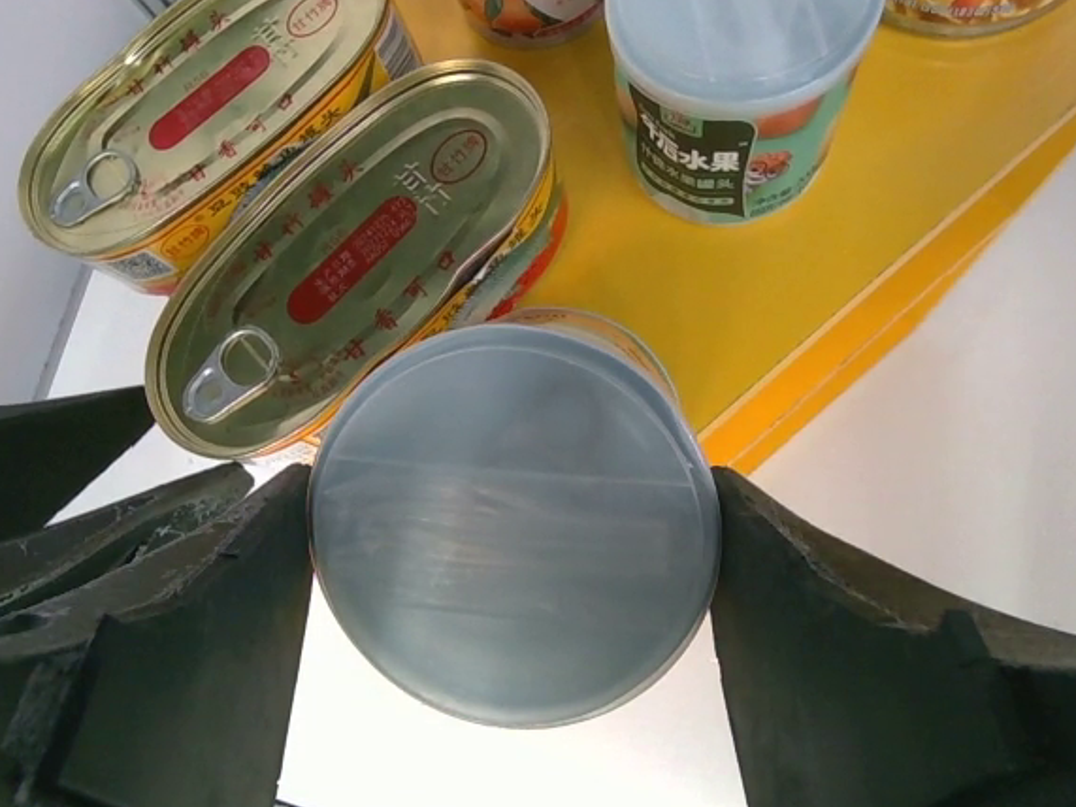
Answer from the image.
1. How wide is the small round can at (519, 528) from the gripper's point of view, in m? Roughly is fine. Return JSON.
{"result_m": 0.07}
